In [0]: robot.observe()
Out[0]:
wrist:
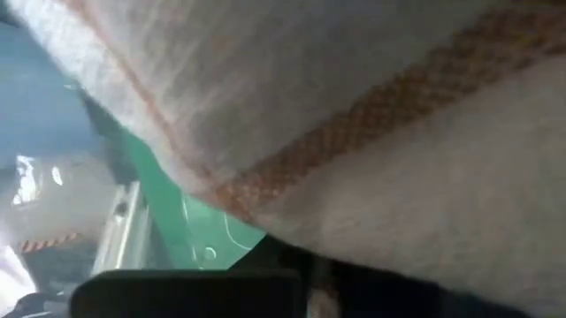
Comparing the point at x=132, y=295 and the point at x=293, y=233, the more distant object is the point at x=293, y=233.
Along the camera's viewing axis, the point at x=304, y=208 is 6.4 cm out.
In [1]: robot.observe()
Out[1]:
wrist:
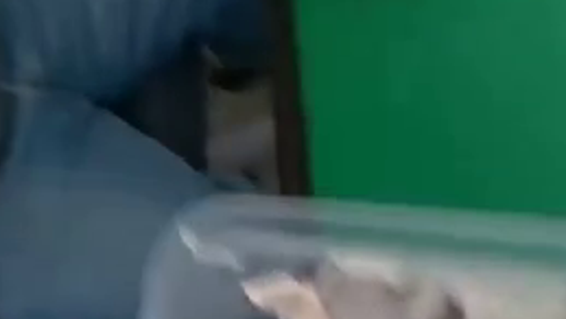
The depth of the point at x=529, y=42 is 32.2 cm.
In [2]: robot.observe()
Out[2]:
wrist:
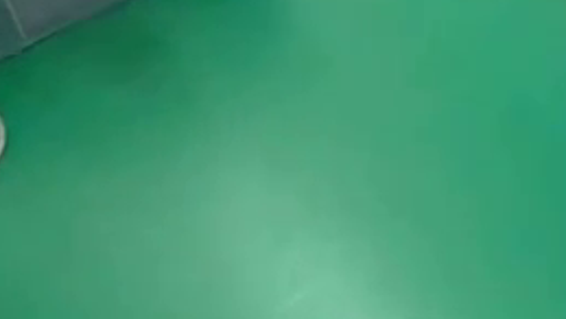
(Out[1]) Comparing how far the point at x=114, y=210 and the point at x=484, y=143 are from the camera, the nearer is the point at x=484, y=143.
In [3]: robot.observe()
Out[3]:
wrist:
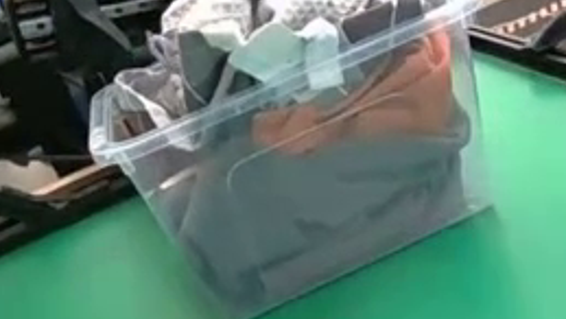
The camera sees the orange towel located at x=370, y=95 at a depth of 46.1 cm.
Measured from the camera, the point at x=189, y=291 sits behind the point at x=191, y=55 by 14.4 cm.
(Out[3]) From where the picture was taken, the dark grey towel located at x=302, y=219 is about 47.9 cm away.
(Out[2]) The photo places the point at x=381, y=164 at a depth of 37.6 cm.
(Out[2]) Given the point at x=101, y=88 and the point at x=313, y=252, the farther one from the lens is the point at x=101, y=88.
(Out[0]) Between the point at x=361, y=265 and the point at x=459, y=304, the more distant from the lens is the point at x=361, y=265.
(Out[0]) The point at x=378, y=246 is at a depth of 5.5 cm.
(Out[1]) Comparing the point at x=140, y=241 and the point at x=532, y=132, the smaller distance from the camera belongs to the point at x=532, y=132.
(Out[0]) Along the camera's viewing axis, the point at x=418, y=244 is 5.1 cm out.
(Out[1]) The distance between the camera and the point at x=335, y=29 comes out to 38.5 cm.
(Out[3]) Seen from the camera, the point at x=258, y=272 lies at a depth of 48.4 cm.
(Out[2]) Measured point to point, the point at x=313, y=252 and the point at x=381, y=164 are 6.3 cm apart.
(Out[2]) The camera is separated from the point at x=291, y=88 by 40.8 cm.
